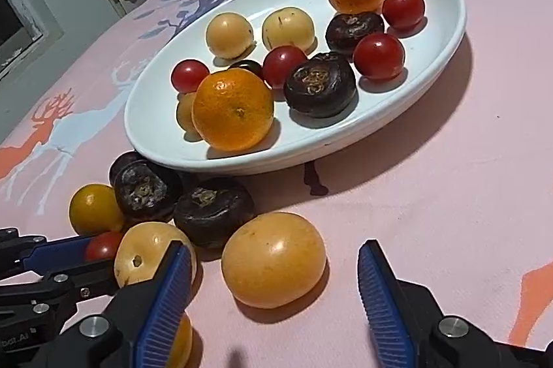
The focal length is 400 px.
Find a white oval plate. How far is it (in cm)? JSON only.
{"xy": [141, 111], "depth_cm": 29.1}
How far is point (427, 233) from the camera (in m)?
0.159
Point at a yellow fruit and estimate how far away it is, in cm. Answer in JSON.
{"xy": [275, 258], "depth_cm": 15.0}
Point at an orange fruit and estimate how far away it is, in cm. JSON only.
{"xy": [232, 100], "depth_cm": 21.5}
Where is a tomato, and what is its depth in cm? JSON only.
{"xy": [380, 52], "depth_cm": 22.0}
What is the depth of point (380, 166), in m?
0.199
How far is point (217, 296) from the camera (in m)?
0.177
